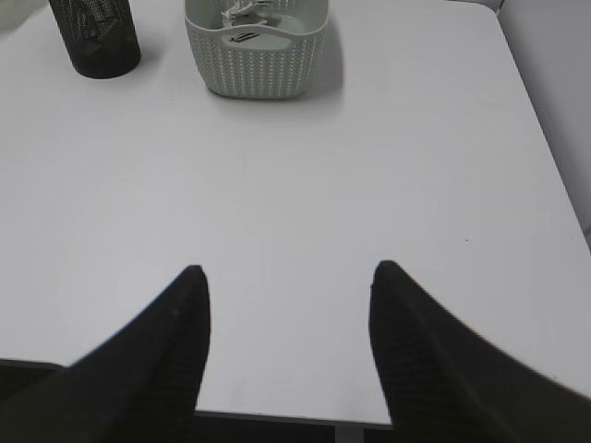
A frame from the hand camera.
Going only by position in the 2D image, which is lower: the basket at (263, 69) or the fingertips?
the fingertips

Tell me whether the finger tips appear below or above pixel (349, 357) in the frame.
above

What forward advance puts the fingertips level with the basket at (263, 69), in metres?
approximately 0.377 meters

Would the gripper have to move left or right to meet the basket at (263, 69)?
left

